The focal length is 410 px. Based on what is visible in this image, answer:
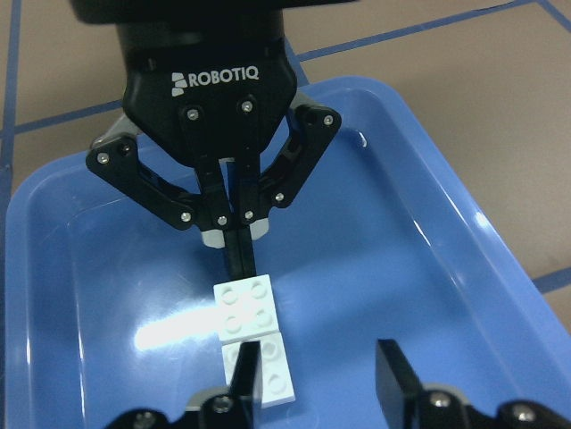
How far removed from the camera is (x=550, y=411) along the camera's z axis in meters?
0.104

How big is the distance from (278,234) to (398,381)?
154mm

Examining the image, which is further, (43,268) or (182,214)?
(43,268)

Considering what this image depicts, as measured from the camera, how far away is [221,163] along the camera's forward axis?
20.1cm

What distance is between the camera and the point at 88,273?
0.262 metres

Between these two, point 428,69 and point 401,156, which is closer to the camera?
point 401,156

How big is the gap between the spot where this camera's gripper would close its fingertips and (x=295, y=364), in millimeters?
72

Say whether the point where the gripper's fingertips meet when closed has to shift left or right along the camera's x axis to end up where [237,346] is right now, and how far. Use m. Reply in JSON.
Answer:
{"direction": "left", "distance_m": 0.038}

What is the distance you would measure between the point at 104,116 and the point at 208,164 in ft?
0.616

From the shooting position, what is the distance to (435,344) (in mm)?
228

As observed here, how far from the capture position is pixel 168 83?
16.9cm

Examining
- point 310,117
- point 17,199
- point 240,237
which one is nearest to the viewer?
point 310,117

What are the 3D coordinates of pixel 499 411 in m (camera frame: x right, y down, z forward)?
(0.053, 0.051, 0.105)

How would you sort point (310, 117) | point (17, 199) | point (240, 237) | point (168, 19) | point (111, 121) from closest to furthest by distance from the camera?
point (168, 19) → point (310, 117) → point (240, 237) → point (17, 199) → point (111, 121)

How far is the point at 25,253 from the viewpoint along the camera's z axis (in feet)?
0.778

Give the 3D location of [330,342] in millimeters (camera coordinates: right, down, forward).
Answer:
(22, 74, 232)

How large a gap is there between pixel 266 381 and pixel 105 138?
0.139 m

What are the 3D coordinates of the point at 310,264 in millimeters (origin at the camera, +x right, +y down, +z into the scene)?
(12, 33, 256)

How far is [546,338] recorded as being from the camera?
0.198 meters

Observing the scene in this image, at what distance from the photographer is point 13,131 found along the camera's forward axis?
33.2cm

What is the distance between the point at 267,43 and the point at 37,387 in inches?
7.75

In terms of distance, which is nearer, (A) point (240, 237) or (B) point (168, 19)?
(B) point (168, 19)

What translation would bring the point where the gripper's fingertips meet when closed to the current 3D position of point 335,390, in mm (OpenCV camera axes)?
(13, 35, 60)

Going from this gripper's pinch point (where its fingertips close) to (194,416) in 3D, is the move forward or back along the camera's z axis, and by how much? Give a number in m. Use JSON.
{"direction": "back", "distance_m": 0.049}

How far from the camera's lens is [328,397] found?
218 millimetres

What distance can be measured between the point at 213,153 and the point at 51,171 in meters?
0.138

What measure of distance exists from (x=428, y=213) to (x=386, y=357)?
13.7 cm
